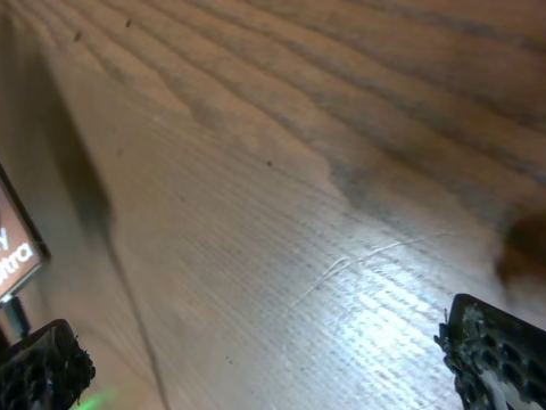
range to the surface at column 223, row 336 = 0.187 m
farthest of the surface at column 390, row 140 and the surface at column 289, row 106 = the surface at column 289, row 106
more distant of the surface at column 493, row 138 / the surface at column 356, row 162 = the surface at column 356, row 162
